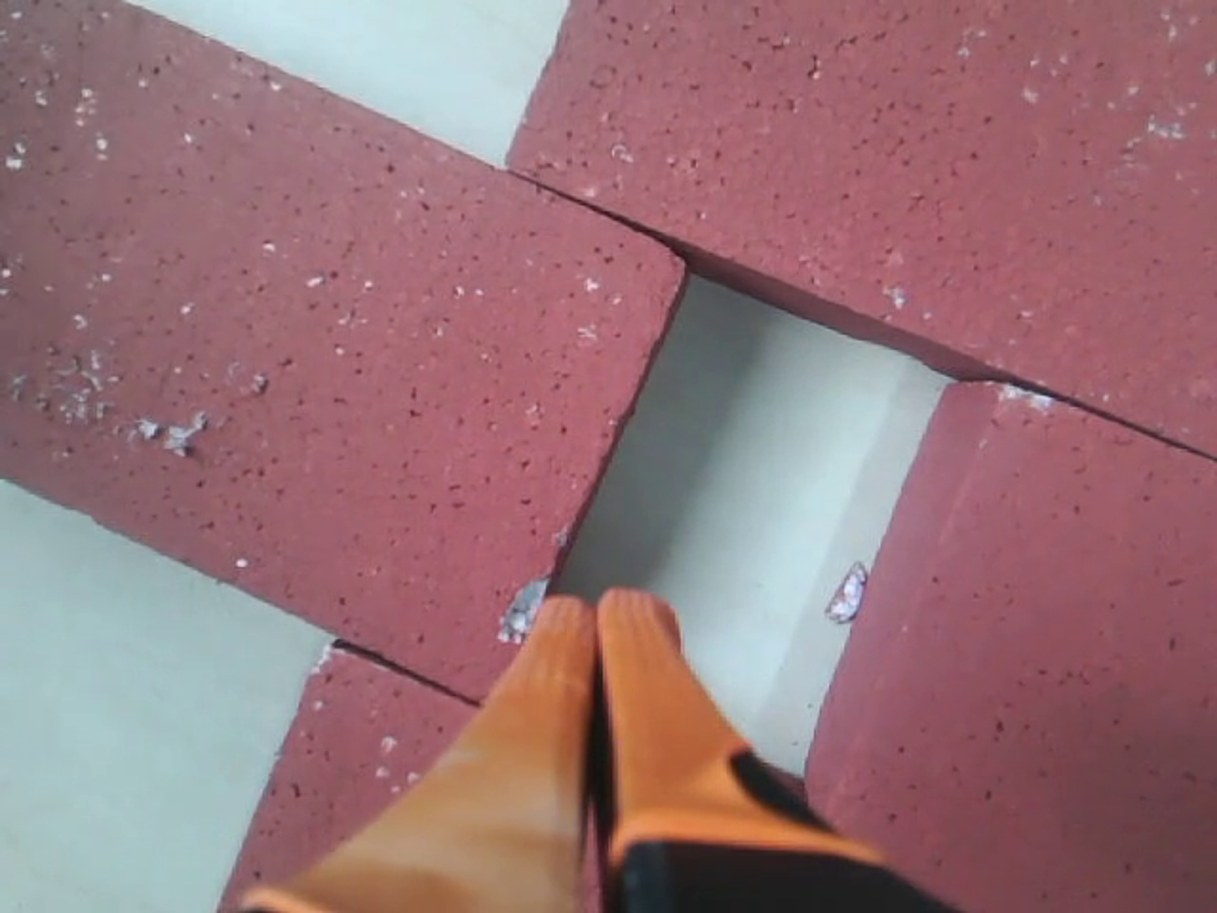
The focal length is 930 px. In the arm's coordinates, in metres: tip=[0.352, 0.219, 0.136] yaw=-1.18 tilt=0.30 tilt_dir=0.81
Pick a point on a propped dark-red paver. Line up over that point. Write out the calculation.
Propped dark-red paver: at (411, 341)
Spot straight below the gripper: (659, 485)
Gap right in the image ≈ -0.059 m
Gap up in the image ≈ 0.040 m
Image right, in the arm's axes = (cos(yaw), sin(yaw)) = (cos(-1.18), sin(-1.18)) = (0.381, -0.925)
Image up, in the arm's axes = (-sin(yaw), cos(yaw)) = (0.925, 0.381)
Move = gap right × image right + gap up × image up = -0.059 × (0.381, -0.925) + 0.040 × (0.925, 0.381) = (0.015, 0.070) m
Goal = tip + move = (0.352, 0.219) + (0.015, 0.070) = (0.367, 0.289) m
Distance to move = √(0.015² + 0.070²) = 0.072 m
Lined up before moving (within 0.02 m)? 0.072 ≥ 0.02, so no
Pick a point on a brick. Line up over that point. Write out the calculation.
Brick: at (1020, 714)
Spot straight below the gripper: (659, 485)
Gap right in the image ≈ 0.086 m
Gap up in the image ≈ -0.043 m
Image right, in the arm's axes = (cos(yaw), sin(yaw)) = (cos(-1.18), sin(-1.18)) = (0.381, -0.925)
Image up, in the arm's axes = (-sin(yaw), cos(yaw)) = (0.925, 0.381)
Move = gap right × image right + gap up × image up = 0.086 × (0.381, -0.925) + (-0.043) × (0.925, 0.381) = (-0.007, -0.096) m
Goal = tip + move = (0.352, 0.219) + (-0.007, -0.096) = (0.345, 0.123) m
Distance to move = √((-0.007)² + (-0.096)²) = 0.096 m
Lined up before moving (within 0.02 m)? 0.096 ≥ 0.02, so no
